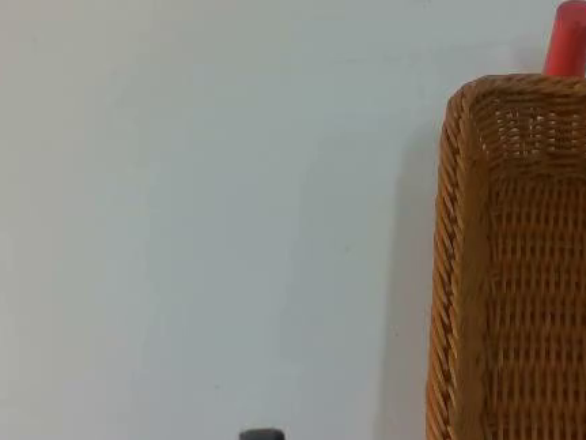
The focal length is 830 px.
From the lens, the spot at (423, 249) is about 52.5 centimeters away.
The spot at (457, 60) has a depth from the camera of 65.7 centimeters.
From the viewpoint of this photo, the spot at (381, 313) is 49.3 centimeters away.
The camera sees the spot at (64, 313) at a depth of 50.7 centimeters.
